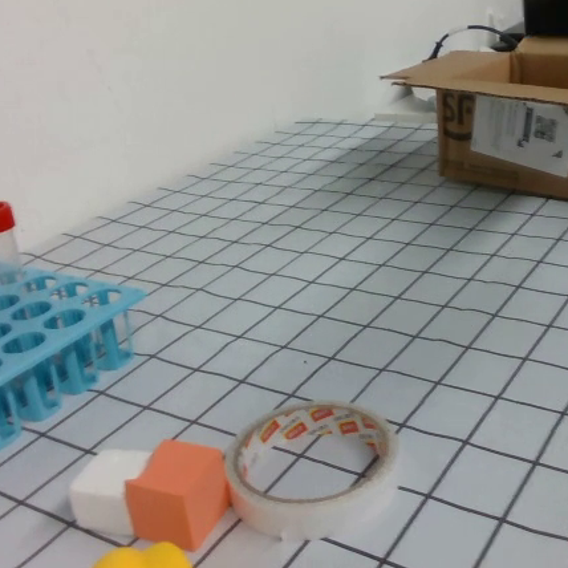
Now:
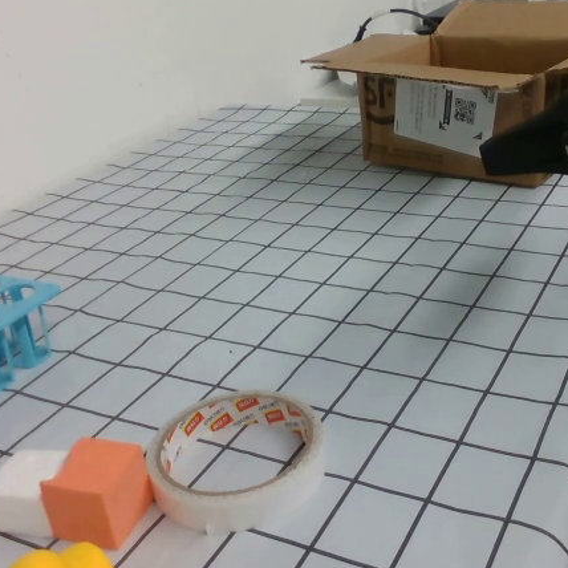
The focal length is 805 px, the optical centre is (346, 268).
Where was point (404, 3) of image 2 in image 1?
[481, 19]
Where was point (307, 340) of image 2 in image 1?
[381, 353]
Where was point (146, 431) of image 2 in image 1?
[224, 437]
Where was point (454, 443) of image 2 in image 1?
[530, 464]
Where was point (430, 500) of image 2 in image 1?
[505, 520]
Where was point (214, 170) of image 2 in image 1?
[290, 182]
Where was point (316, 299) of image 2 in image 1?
[390, 313]
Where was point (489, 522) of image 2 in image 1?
[565, 544]
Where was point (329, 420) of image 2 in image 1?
[404, 433]
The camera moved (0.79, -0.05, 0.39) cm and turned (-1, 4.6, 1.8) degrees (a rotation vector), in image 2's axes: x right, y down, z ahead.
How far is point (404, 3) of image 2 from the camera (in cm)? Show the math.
Match in image 1: (481, 19)
Lens distortion: small
Corrected for the turn = (481, 19) rotated by (1, -4.6, -1.8) degrees = (408, 3)
Shift in x = 408 - 404 = 4 px, too small to triangulate
Estimated depth ≈ 180.3 cm
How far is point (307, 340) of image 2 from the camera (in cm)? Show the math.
Match in image 1: (381, 353)
Lens distortion: small
Corrected for the turn = (381, 353) rotated by (1, -4.6, -1.8) degrees = (319, 339)
Shift in x = 319 - 307 = 12 px
Pixels from centre = 319 - 346 = -27 px
Depth = (focal length * move right - pixels from centre * move ahead) / shift = (805 * 0.79 - (-27) * 0.39) / 12 = (635.95 - (-10.53)) / 12 = 646.48 / 12 = 53.9 cm
